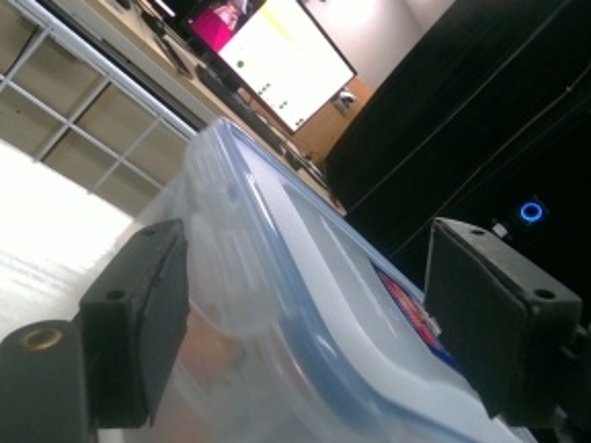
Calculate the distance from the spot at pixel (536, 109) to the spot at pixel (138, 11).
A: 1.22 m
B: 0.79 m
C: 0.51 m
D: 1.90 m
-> A
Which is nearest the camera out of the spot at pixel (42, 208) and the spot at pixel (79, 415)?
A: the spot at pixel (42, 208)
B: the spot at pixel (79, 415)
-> B
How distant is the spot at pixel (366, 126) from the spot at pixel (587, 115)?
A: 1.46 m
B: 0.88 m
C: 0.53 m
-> B
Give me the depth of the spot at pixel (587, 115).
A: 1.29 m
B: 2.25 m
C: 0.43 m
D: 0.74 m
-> A
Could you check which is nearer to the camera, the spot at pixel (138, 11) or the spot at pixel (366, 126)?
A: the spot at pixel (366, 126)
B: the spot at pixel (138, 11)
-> B
